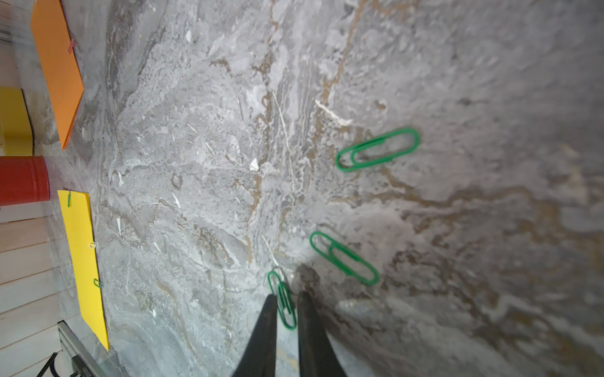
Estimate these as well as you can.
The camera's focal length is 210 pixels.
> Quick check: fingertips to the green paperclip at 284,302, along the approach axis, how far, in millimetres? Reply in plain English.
The forward offset of the green paperclip at 284,302 from the gripper's fingertips along the approach axis is 8mm.
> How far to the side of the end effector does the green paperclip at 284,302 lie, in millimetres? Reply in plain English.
Seen from the wrist camera, the green paperclip at 284,302 is offset from the fingertips by 4mm left.
